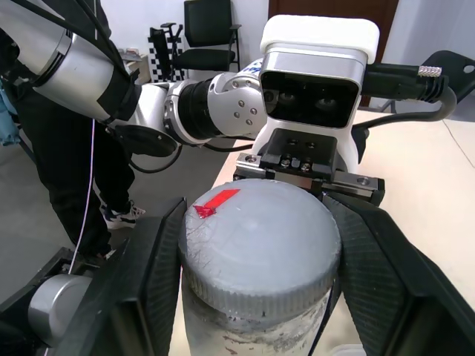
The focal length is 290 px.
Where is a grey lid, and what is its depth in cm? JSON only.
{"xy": [261, 257], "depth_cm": 7.5}
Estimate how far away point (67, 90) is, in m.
0.249
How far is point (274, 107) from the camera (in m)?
0.146
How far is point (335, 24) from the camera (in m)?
0.114
